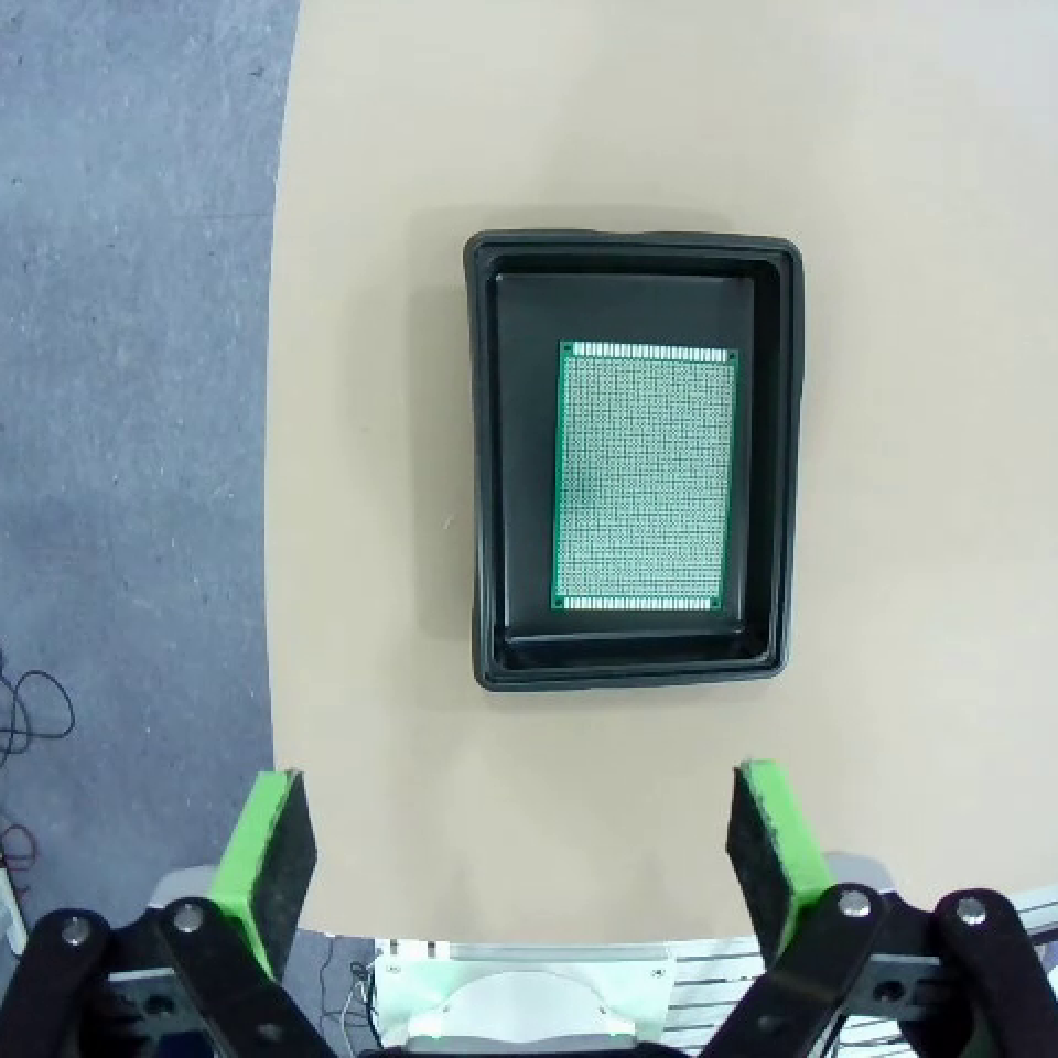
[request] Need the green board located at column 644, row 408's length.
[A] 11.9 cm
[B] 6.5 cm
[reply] [A] 11.9 cm
